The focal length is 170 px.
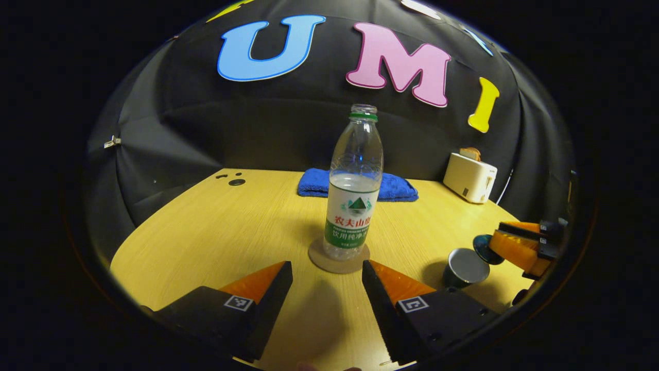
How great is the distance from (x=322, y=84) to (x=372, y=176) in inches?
13.94

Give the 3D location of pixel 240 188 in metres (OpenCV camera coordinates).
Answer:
(-0.241, 0.000, 0.404)

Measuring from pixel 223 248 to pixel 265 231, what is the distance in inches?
3.34

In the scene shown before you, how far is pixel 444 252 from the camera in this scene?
0.749ft

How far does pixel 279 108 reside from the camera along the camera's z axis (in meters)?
0.387

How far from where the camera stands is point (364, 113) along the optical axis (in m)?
0.143

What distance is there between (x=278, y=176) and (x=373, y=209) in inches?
15.09

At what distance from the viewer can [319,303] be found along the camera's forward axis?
0.153 m

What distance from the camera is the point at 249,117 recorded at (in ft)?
1.289

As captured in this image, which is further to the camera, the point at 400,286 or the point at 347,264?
the point at 347,264

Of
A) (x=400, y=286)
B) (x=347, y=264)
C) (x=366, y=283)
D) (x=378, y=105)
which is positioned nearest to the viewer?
(x=400, y=286)

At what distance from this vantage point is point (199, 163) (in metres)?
0.452

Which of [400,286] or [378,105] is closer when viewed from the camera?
[400,286]

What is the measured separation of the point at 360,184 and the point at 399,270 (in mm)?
167

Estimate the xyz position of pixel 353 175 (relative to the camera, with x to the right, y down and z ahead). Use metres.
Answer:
(0.025, -0.014, 0.161)

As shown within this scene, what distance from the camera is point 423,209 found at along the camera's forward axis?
37.4 centimetres

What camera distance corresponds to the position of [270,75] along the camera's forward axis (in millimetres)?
313

